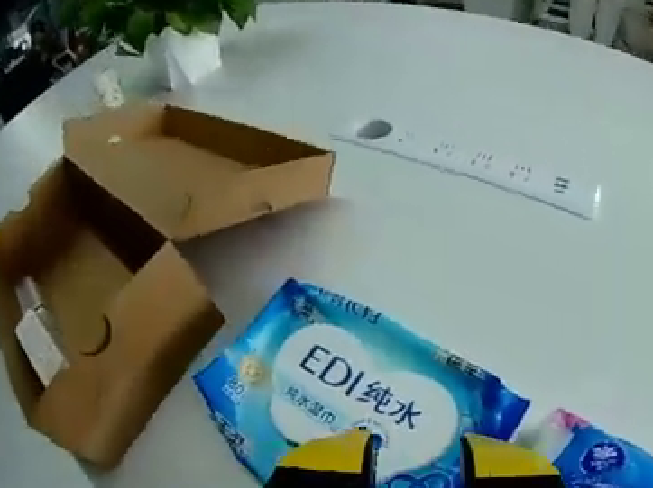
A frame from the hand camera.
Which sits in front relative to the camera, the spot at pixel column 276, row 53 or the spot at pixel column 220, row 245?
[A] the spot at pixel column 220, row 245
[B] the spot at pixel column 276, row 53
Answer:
[A] the spot at pixel column 220, row 245
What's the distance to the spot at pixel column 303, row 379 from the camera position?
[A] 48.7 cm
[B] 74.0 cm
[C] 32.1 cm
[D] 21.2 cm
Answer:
[D] 21.2 cm
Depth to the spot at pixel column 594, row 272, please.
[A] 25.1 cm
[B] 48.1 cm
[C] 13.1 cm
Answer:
[A] 25.1 cm
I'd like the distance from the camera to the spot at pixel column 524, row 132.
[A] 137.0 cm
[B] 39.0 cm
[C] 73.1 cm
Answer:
[B] 39.0 cm
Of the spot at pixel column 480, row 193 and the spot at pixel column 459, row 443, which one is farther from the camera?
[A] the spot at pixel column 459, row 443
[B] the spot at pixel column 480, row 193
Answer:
[B] the spot at pixel column 480, row 193
